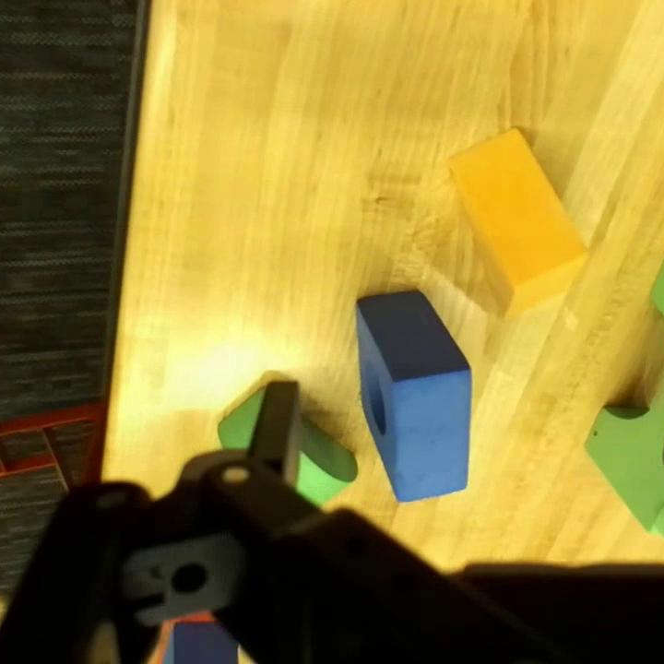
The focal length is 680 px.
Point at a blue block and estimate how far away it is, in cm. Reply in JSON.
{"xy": [430, 433], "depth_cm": 31.0}
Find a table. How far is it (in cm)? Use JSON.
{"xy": [289, 185], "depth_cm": 31.8}
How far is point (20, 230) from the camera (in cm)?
125.7
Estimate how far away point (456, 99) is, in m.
0.32
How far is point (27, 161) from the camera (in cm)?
119.9
